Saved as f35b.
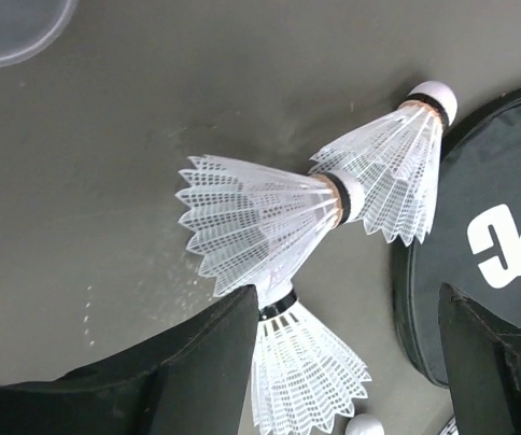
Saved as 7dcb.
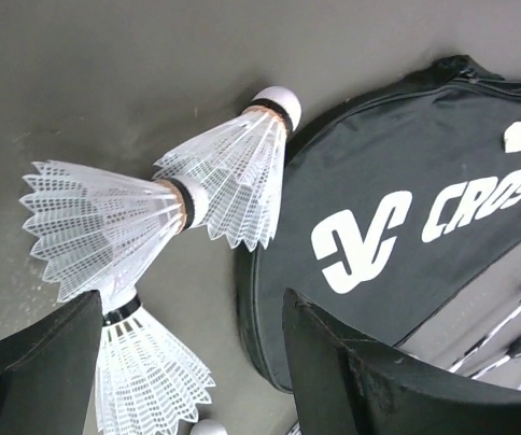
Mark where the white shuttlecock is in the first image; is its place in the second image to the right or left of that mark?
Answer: left
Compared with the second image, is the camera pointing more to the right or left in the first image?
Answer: left
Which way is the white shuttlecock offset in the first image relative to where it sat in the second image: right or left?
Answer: right
